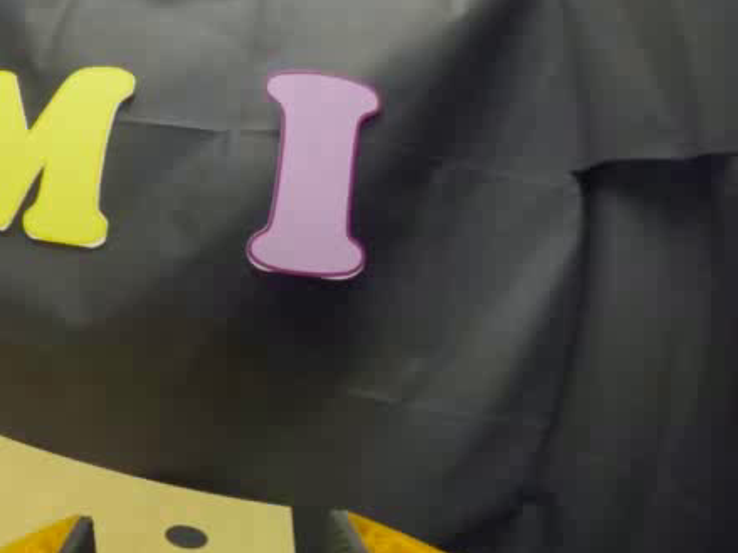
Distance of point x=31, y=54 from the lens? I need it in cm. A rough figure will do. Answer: 69
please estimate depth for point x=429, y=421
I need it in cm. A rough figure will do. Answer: 77
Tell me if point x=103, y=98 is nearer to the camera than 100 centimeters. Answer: Yes
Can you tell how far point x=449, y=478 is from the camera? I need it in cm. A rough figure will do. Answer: 78
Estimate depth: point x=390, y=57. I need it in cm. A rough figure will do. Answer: 75
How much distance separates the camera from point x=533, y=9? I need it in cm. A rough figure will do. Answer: 80
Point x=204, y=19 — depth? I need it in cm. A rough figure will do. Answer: 73
